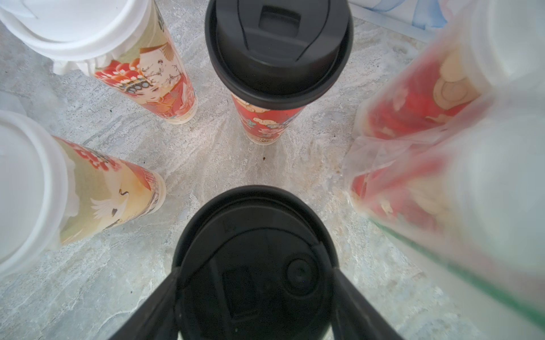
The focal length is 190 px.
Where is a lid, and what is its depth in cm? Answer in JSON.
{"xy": [279, 45], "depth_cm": 10.0}
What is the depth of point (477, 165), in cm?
10.7
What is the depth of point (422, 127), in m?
0.18
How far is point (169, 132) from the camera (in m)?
0.28
